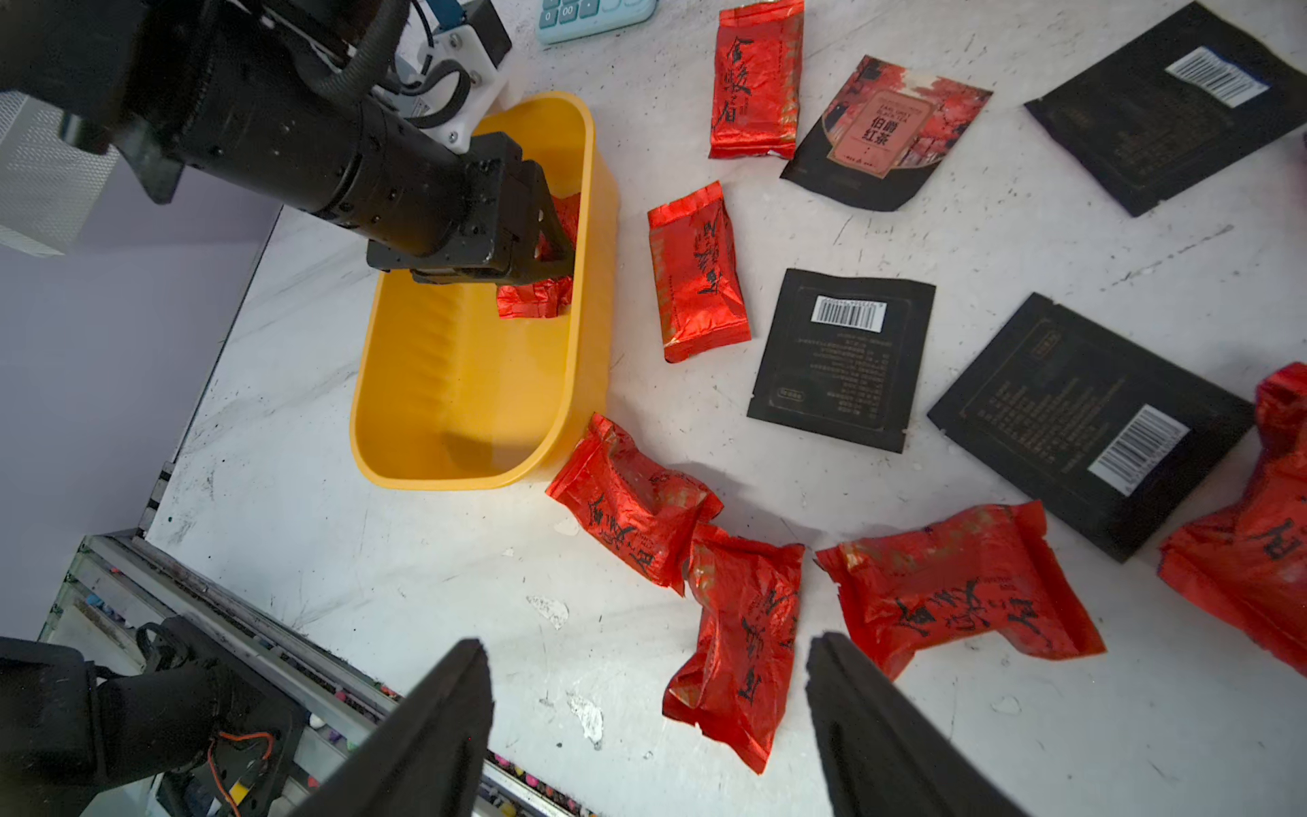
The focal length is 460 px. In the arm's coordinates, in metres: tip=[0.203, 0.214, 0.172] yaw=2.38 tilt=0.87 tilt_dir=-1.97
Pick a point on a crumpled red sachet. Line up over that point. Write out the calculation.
Crumpled red sachet: pixel (736, 636)
Where the gripper would land: (759, 612)
Error right in the picture ≈ -0.010 m
Error up in the picture ≈ -0.010 m
Picture right, in the arm's axes = (cos(yaw), sin(yaw)) = (cos(2.38), sin(2.38)) = (-0.724, 0.690)
Picture up, in the arm's axes = (-sin(yaw), cos(yaw)) = (-0.690, -0.724)
Move = error right * picture right + error up * picture up = -0.010 * (-0.724, 0.690) + (-0.010) * (-0.690, -0.724) = (0.014, 0.000) m
Goal = tip + move = (0.203, 0.214) + (0.014, 0.000) = (0.217, 0.214) m
Distance to move = sqrt(0.014^2 + 0.000^2) = 0.014 m
Lined up before moving (within 0.02 m)? 0.014 < 0.02, so yes
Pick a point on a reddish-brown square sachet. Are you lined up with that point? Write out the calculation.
Reddish-brown square sachet: pixel (888, 127)
Where the gripper would land: (759, 612)
Error right in the picture ≈ 0.090 m
Error up in the picture ≈ 0.249 m
Picture right, in the arm's axes = (cos(yaw), sin(yaw)) = (cos(2.38), sin(2.38)) = (-0.724, 0.690)
Picture up, in the arm's axes = (-sin(yaw), cos(yaw)) = (-0.690, -0.724)
Move = error right * picture right + error up * picture up = 0.090 * (-0.724, 0.690) + 0.249 * (-0.690, -0.724) = (-0.237, -0.118) m
Goal = tip + move = (0.203, 0.214) + (-0.237, -0.118) = (-0.034, 0.096) m
Distance to move = sqrt((-0.237)^2 + (-0.118)^2) = 0.265 m
Lined up (within 0.02 m)? 0.265 >= 0.02, so no
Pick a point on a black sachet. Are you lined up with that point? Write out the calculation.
Black sachet: pixel (1167, 98)
Where the gripper would land: (759, 612)
Error right in the picture ≈ 0.210 m
Error up in the picture ≈ 0.222 m
Picture right, in the arm's axes = (cos(yaw), sin(yaw)) = (cos(2.38), sin(2.38)) = (-0.724, 0.690)
Picture up, in the arm's axes = (-sin(yaw), cos(yaw)) = (-0.690, -0.724)
Move = error right * picture right + error up * picture up = 0.210 * (-0.724, 0.690) + 0.222 * (-0.690, -0.724) = (-0.305, -0.016) m
Goal = tip + move = (0.203, 0.214) + (-0.305, -0.016) = (-0.102, 0.198) m
Distance to move = sqrt((-0.305)^2 + (-0.016)^2) = 0.305 m
Lined up (within 0.02 m)? 0.305 >= 0.02, so no
